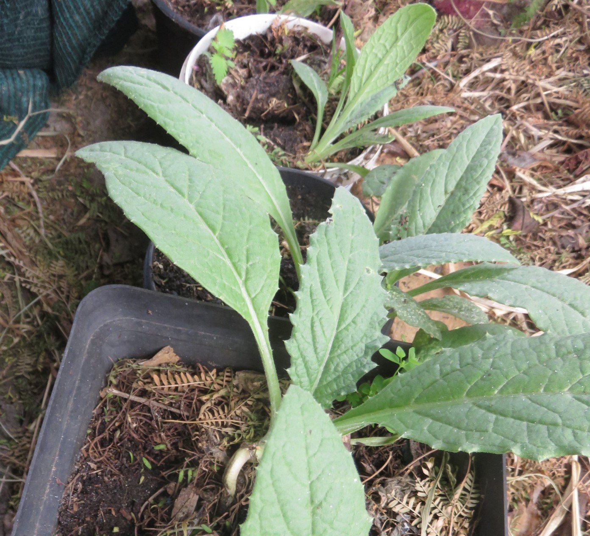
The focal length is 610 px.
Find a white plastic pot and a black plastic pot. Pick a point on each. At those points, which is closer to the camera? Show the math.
White plastic pot: pixel (290, 22), depth ≈ 40.6 cm
Black plastic pot: pixel (288, 179), depth ≈ 34.2 cm
Depths: 34.2 < 40.6
Closer to the camera: black plastic pot
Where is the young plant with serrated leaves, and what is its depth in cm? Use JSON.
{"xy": [368, 82], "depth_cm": 35.1}
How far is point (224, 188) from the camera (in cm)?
25.3
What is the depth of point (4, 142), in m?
0.392
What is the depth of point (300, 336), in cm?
25.3
